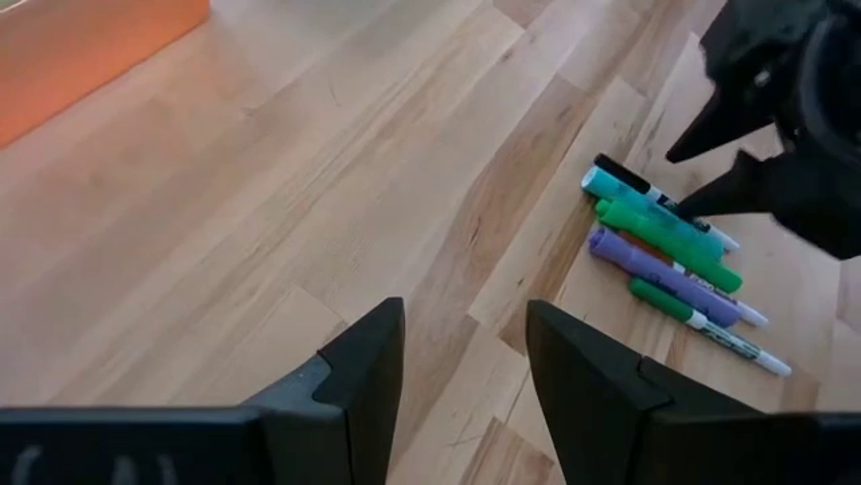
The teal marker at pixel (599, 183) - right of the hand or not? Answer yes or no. yes
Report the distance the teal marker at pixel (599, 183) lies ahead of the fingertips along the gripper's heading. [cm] 21.8
